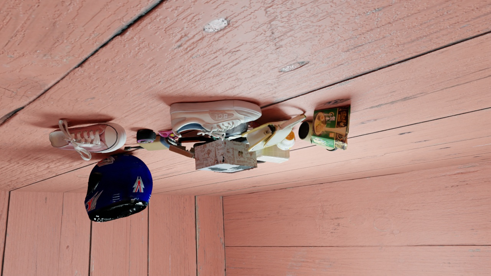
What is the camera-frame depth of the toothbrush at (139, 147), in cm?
129.7
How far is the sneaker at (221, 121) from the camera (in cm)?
92.0
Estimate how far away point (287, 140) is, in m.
1.188
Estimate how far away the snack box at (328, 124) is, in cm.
103.7
